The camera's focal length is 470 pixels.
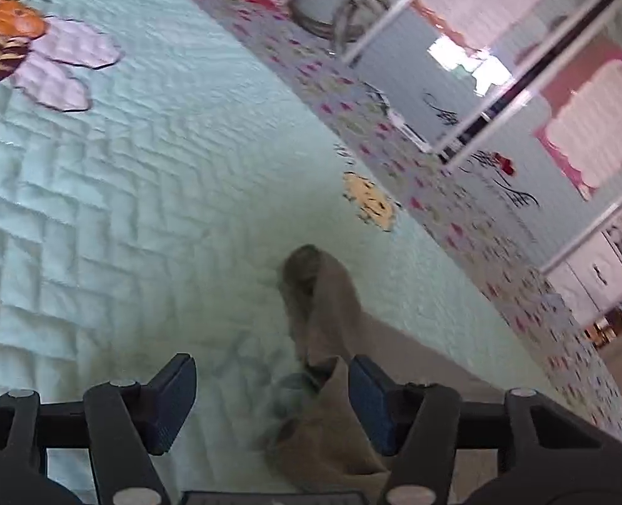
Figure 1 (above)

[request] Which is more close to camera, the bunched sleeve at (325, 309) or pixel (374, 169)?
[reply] The bunched sleeve at (325, 309).
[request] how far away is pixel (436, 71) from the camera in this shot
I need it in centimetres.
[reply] About 193.2 centimetres.
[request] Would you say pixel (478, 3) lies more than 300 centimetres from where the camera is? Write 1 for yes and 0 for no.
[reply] 0
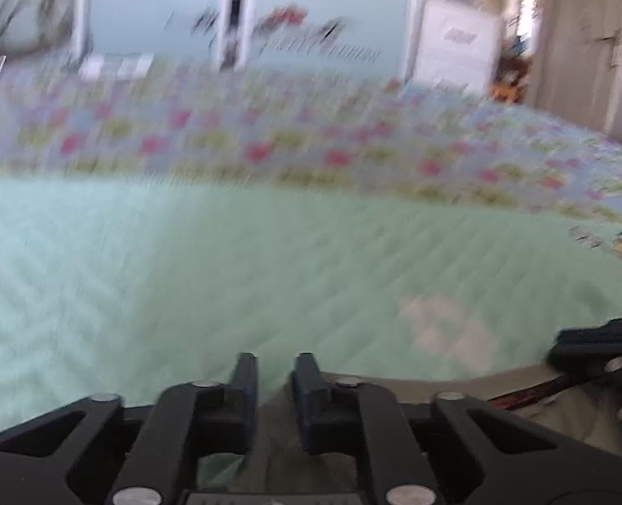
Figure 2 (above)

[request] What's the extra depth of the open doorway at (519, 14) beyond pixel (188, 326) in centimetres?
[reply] About 232.2 centimetres.
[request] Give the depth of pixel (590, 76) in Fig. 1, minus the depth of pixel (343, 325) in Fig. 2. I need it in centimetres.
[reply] 151.8 centimetres.
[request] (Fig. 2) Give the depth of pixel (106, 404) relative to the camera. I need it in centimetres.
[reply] About 8.7 centimetres.
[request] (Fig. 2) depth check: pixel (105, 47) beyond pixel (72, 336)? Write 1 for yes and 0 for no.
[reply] 1
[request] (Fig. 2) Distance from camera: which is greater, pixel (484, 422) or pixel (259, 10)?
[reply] Pixel (259, 10).
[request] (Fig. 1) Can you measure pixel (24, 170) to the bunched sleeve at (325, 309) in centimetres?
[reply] About 16.5 centimetres.
